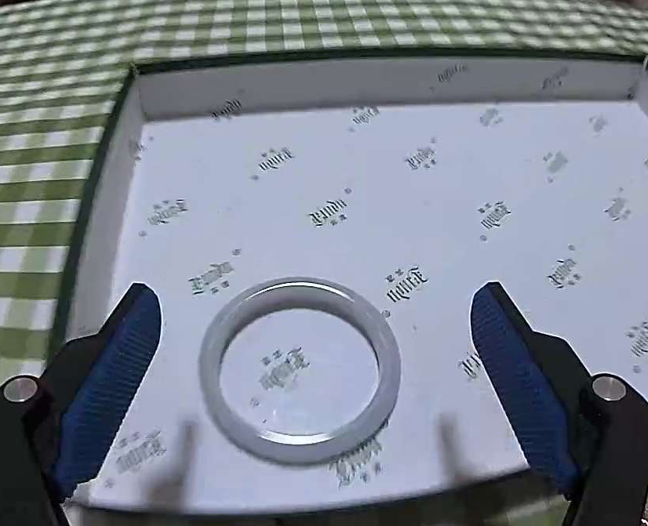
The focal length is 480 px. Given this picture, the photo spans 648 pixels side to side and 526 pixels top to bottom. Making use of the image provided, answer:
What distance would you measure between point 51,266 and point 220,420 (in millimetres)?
106

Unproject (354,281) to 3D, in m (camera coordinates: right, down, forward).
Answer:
(0.012, 0.008, 0.194)

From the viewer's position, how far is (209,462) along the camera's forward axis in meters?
0.150

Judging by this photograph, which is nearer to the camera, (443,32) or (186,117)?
(186,117)

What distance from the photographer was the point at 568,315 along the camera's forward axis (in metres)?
0.184

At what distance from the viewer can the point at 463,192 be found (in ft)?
0.731

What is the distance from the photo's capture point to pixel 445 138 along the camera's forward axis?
0.245m

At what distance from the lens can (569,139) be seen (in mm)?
249

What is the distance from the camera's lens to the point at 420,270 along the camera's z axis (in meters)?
0.197

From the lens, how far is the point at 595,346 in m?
0.175

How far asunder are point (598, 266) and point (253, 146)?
17.8 centimetres

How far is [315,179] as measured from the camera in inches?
8.88

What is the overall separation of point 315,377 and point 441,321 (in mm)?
53

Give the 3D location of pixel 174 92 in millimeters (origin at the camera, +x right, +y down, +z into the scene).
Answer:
(-81, -89, 239)

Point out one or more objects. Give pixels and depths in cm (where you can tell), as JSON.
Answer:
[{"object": "pale bangle", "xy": [298, 372]}, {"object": "white printed tray", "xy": [380, 76], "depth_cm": 24.7}]

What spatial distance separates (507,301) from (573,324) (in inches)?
3.89

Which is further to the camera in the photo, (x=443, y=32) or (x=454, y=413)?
(x=443, y=32)

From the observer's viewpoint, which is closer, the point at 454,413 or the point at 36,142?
the point at 454,413
